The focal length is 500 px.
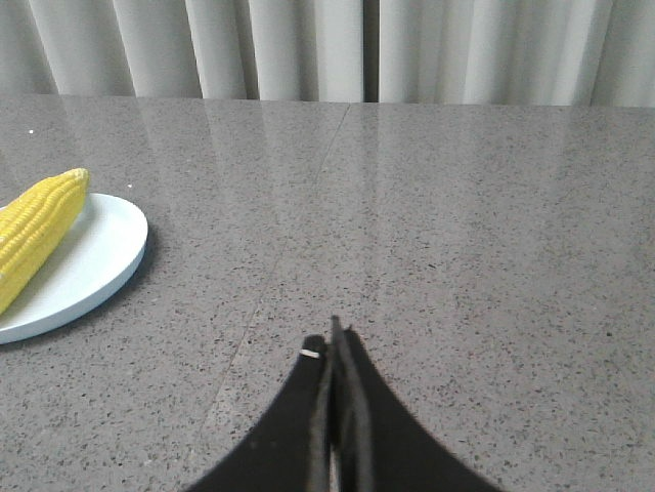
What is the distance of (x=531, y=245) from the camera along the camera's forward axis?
1.360 feet

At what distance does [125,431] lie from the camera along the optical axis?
290 mm

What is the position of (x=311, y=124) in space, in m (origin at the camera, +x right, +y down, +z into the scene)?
(-0.017, -0.141, 0.649)

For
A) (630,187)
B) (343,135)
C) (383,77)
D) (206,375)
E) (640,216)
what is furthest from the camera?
(383,77)

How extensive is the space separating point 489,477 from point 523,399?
5.6cm

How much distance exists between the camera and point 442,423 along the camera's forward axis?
0.929 feet

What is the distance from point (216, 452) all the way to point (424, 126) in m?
0.468

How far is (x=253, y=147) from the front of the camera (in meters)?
0.601

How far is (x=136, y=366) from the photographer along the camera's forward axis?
0.328m

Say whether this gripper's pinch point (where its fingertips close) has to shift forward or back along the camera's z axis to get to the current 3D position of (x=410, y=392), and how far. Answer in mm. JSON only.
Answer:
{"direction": "forward", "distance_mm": 185}

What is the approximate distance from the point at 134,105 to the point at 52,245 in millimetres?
387

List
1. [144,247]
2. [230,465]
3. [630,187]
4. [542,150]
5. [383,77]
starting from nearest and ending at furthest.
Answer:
[230,465] → [144,247] → [630,187] → [542,150] → [383,77]

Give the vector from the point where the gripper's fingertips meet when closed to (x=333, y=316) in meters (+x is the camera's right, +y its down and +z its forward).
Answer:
(0.003, 0.026, 0.238)

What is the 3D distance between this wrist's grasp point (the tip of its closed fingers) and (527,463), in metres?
0.197

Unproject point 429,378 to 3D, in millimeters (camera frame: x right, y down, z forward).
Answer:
(64, 88, 309)

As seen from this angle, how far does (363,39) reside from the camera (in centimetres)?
67.9

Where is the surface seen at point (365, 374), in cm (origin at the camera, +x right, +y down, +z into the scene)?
(0.8, 2.6, 9.2)

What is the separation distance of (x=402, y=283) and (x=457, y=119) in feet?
1.093

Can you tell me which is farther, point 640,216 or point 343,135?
point 343,135

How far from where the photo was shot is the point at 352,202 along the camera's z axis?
1.594 feet

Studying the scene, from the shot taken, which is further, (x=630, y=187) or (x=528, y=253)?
(x=630, y=187)

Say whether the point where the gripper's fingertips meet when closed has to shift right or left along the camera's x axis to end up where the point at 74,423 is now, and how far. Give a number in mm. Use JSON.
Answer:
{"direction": "left", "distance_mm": 148}

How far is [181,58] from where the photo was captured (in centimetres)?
75.8

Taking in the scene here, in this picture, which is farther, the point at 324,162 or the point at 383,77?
the point at 383,77

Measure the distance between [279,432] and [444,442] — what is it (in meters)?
0.227

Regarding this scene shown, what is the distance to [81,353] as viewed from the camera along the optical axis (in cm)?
34.1

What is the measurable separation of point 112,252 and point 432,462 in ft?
1.320
